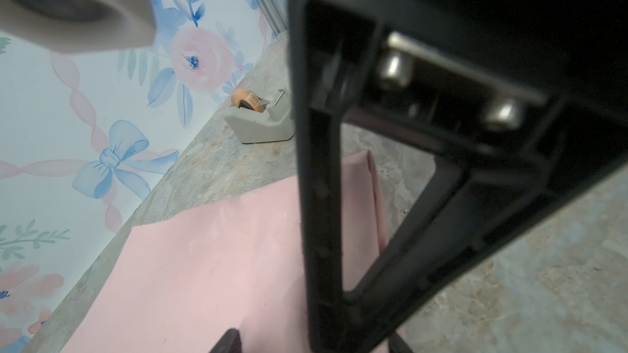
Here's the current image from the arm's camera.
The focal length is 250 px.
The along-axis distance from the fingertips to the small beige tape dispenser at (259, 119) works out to 27.6 cm.
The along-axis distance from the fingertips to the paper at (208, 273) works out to 4.2 cm.
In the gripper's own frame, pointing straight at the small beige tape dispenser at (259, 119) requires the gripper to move up.
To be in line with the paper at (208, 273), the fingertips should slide 5.6 cm to the left.
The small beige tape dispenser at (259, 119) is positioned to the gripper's left.
